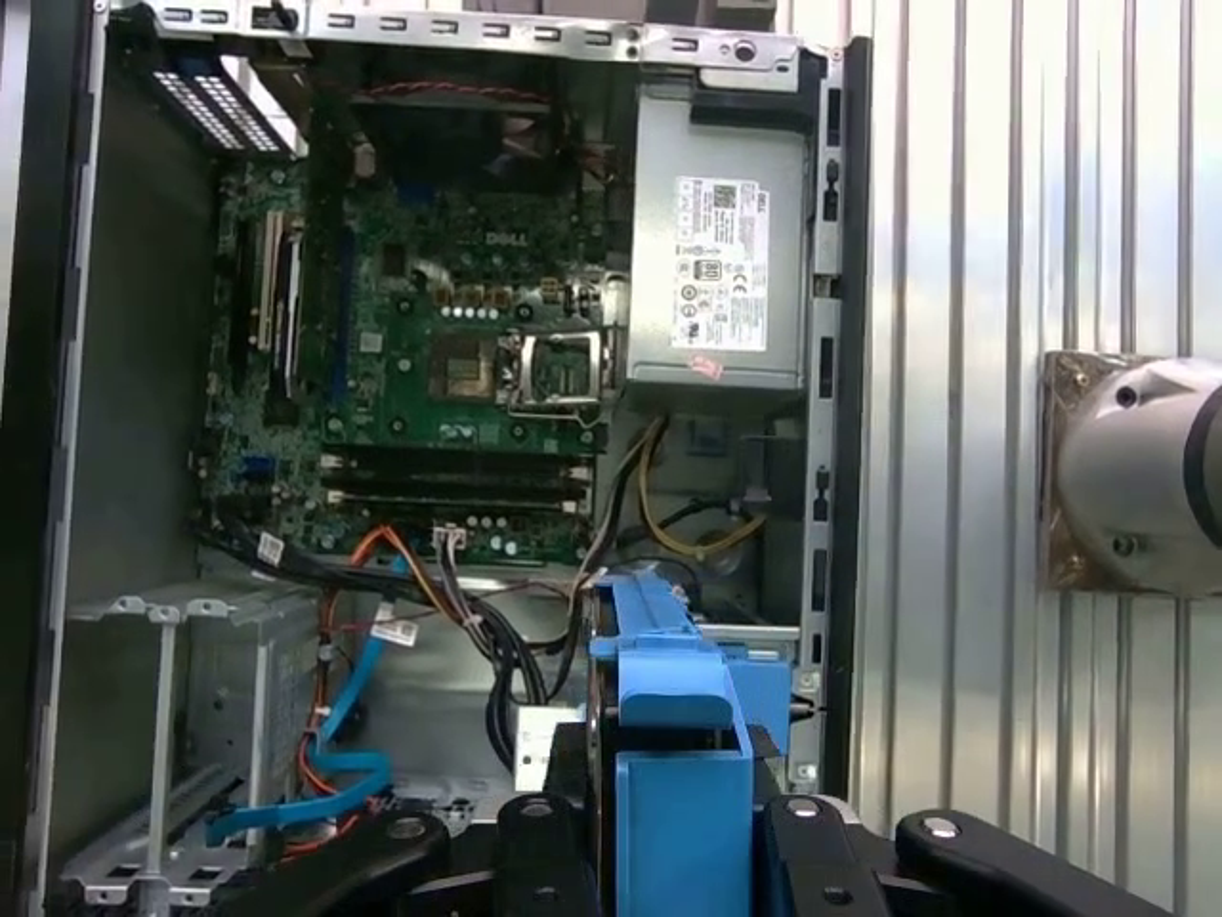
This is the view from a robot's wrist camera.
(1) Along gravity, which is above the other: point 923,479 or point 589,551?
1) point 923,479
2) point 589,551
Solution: 2
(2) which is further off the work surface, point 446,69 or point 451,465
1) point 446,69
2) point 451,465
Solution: 1
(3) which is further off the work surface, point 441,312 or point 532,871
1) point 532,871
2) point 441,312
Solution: 1
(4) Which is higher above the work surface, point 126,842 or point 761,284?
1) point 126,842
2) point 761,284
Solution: 2
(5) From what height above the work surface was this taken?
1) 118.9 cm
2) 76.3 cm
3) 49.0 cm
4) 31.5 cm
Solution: 3
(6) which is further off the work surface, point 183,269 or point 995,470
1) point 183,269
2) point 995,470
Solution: 1
